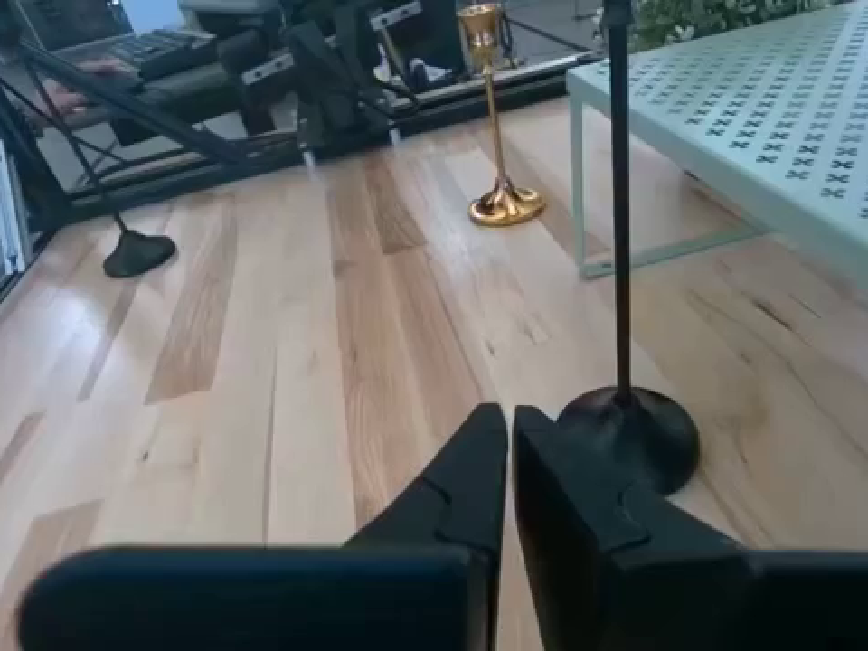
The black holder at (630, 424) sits 17.0 cm from the gripper's fingertips.
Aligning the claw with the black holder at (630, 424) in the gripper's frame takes 6.9 cm to the right and 7.6 cm down.
